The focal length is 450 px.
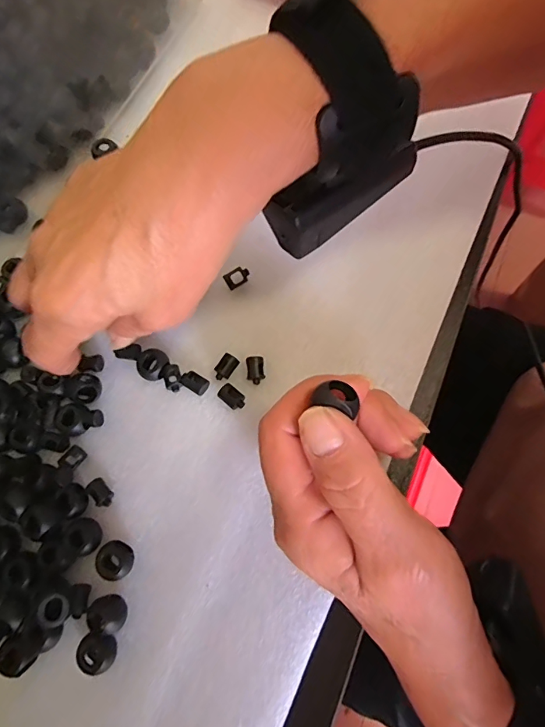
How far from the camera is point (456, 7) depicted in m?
0.131

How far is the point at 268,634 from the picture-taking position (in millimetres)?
213

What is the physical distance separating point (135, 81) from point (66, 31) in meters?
0.051

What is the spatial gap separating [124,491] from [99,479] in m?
0.015

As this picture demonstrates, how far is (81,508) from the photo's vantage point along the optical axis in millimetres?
230

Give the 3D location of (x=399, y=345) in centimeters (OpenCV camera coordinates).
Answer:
(6.9, -1.0, 24.5)

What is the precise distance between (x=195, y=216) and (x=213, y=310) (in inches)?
4.15

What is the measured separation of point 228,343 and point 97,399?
0.078 metres

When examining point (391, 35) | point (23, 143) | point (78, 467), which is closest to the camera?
point (391, 35)

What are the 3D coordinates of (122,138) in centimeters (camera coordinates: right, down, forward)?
(-10.2, -15.2, 29.9)

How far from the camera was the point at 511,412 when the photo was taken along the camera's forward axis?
0.403 metres

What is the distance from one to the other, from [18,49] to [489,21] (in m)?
0.292

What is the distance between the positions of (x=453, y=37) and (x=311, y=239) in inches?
3.58

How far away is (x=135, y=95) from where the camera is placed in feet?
0.986

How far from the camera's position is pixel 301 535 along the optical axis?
16.1cm

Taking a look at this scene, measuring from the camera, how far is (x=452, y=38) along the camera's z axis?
0.135 metres

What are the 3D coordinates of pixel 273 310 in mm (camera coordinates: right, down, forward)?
(0, -31, 258)

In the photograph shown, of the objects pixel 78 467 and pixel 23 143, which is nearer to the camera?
pixel 78 467

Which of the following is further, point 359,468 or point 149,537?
point 149,537

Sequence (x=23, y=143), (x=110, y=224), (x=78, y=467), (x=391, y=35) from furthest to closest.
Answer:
(x=23, y=143) → (x=78, y=467) → (x=110, y=224) → (x=391, y=35)

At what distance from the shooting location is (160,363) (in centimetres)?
24.7

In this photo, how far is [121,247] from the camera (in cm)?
16.1

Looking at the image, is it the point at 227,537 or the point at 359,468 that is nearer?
the point at 359,468
